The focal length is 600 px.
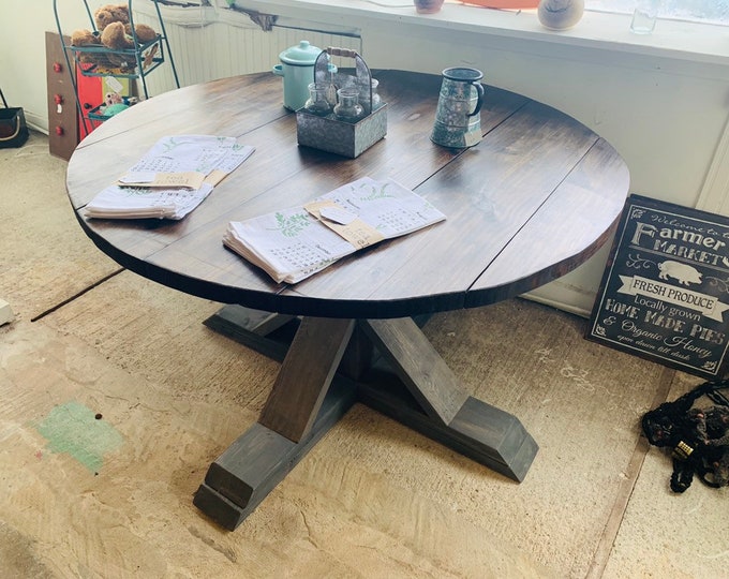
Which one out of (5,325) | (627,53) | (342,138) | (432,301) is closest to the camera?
(432,301)

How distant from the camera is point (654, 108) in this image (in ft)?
5.55

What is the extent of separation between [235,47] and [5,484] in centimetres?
174

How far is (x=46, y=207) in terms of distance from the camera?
8.61ft

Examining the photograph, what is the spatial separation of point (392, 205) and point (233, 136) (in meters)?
0.53

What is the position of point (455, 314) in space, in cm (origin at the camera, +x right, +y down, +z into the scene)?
(31, 9, 206)

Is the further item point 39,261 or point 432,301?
point 39,261

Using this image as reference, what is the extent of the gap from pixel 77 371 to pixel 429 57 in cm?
147

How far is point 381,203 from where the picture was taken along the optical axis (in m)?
1.22

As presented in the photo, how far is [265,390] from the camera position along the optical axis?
1744mm

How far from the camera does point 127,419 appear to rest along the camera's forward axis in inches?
64.6

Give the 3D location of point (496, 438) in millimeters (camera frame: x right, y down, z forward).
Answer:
(331, 371, 1510)

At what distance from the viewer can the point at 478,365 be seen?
1.85 meters

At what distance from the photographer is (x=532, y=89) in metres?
1.85

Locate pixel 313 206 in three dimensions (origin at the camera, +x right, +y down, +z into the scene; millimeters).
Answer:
(-101, -164, 1195)

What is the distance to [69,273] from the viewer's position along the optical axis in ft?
7.27

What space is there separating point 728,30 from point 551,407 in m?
1.19

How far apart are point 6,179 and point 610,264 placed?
268 cm

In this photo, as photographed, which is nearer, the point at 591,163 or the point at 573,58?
the point at 591,163

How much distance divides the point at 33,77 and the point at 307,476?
2872 millimetres

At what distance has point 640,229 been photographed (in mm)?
1810

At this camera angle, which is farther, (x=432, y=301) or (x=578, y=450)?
(x=578, y=450)

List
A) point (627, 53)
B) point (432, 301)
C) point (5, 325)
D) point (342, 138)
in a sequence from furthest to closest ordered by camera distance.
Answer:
point (5, 325), point (627, 53), point (342, 138), point (432, 301)
